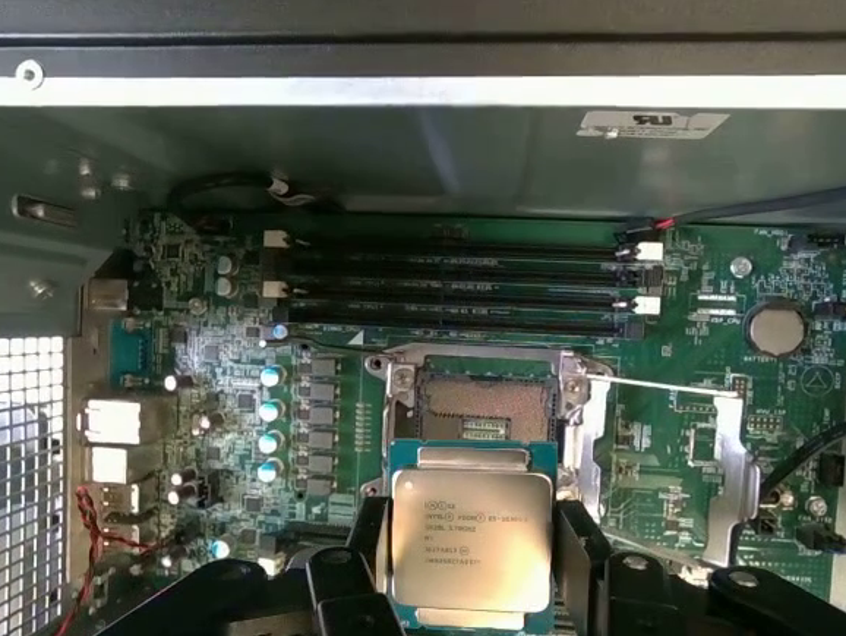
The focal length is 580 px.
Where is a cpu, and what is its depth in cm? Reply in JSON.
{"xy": [472, 532], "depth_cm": 14.0}
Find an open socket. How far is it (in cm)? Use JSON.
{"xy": [473, 409], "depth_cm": 24.0}
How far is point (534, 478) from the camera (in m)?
0.14
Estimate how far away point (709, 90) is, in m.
0.09
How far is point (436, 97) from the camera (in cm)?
9.2
